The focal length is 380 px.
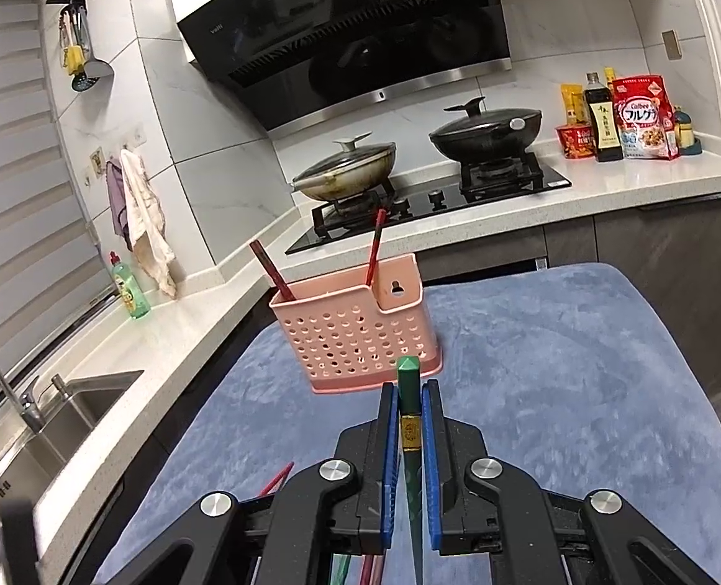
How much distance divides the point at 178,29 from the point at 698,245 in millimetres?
1591

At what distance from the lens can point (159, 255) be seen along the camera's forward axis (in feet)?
3.169

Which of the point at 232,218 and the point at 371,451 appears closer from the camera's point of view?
the point at 371,451

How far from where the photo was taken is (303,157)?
1407 millimetres

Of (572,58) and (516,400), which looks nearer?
(516,400)

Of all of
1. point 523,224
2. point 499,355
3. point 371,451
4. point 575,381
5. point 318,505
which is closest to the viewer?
point 318,505

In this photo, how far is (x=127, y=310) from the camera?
1096 mm

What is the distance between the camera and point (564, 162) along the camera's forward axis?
39.75 inches

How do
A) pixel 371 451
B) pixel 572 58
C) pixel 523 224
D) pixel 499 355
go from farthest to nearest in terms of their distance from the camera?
pixel 572 58
pixel 523 224
pixel 499 355
pixel 371 451

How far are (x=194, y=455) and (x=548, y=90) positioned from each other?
1415 mm

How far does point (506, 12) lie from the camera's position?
984 millimetres

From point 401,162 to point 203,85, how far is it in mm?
751

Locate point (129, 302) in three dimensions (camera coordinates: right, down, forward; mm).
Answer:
(-745, 27, 1074)

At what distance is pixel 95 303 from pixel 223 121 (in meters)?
0.718

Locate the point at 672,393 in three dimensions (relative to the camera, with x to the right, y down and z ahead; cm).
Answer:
(31.7, 10.5, 29.0)

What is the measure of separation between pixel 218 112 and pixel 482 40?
33.89 inches

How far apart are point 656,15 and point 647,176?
674mm

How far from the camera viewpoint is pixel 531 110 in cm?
87.3

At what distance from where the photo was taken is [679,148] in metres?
0.757

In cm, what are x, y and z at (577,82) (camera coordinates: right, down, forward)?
(72.4, -74.6, 103.4)

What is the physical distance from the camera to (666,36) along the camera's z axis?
27.95 inches

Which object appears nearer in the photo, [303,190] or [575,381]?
[575,381]

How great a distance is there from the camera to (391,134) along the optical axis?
1.295m
